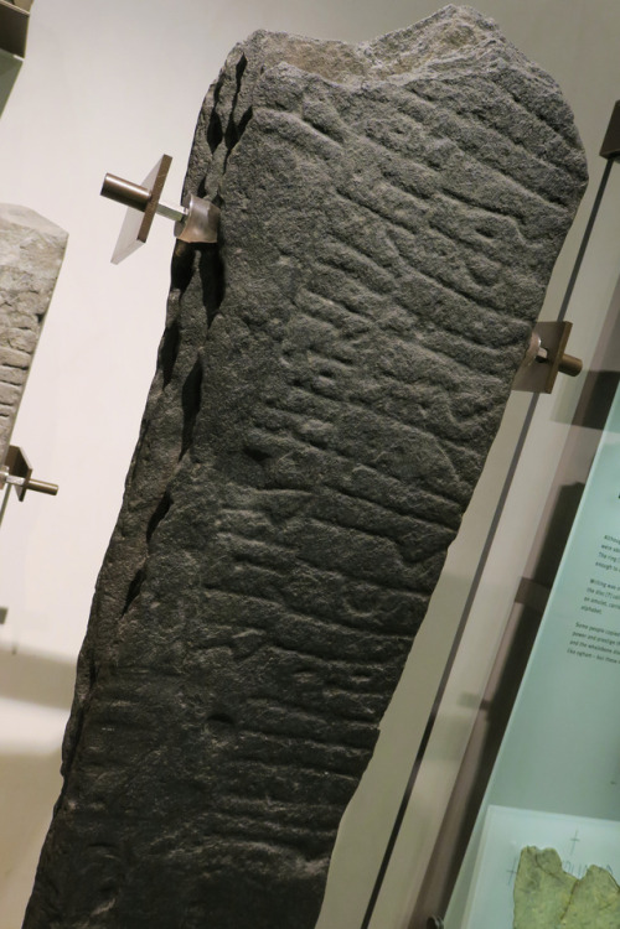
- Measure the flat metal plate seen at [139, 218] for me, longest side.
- Approx. 10.3cm.
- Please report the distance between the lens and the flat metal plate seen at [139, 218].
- Approx. 112.3cm.
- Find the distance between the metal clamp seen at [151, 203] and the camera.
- Approx. 110.2cm.
